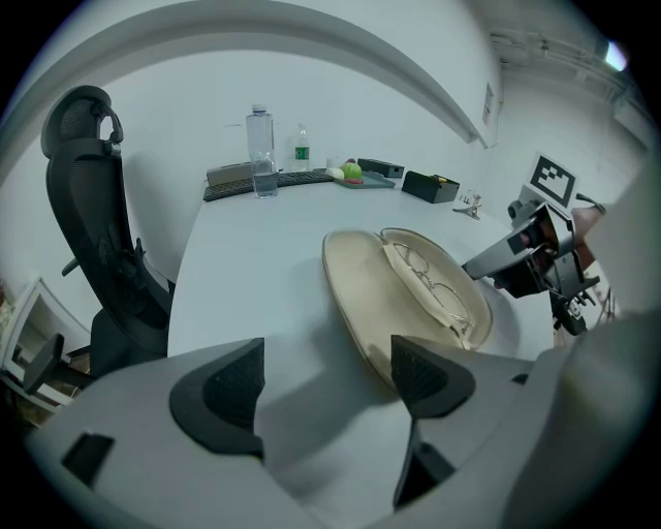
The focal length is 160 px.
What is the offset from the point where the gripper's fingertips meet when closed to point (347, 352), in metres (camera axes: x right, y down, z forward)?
(0.007, 0.020, 0.007)

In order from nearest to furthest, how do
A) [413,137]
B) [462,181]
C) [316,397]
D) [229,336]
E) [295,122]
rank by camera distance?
1. [316,397]
2. [229,336]
3. [295,122]
4. [413,137]
5. [462,181]

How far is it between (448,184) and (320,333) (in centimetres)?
66.7

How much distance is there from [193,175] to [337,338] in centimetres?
79.8

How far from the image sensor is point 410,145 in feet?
3.11

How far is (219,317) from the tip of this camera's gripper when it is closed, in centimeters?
11.5

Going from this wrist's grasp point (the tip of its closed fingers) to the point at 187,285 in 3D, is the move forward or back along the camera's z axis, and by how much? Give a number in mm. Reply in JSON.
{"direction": "forward", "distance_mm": 40}

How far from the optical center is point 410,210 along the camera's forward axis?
0.38 metres

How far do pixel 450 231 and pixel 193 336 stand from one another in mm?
479

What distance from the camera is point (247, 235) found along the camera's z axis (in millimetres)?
241

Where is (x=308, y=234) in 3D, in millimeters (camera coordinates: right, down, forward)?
(-34, -48, 252)

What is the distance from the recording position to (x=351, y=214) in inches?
12.78

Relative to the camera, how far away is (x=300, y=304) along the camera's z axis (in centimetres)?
15.0

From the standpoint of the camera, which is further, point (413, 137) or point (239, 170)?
point (413, 137)

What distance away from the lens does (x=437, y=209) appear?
16.79 inches

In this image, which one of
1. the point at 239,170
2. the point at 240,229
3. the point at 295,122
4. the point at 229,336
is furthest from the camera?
the point at 295,122

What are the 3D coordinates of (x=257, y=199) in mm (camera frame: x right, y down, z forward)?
(-186, -165, 372)

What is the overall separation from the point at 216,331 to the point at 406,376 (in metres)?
0.15

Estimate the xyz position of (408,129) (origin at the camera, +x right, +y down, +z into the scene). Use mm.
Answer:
(577, -970, 855)

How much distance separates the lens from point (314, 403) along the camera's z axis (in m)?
0.09

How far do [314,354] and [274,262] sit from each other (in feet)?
0.41

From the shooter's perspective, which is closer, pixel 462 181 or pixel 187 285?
pixel 187 285

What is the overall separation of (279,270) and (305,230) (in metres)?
0.10

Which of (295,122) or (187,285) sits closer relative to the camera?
(187,285)

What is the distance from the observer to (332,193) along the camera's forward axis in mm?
431

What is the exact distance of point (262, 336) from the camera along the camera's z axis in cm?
12.1

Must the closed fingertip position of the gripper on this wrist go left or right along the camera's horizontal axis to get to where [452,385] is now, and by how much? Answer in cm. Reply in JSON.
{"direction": "right", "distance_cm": 3.3}
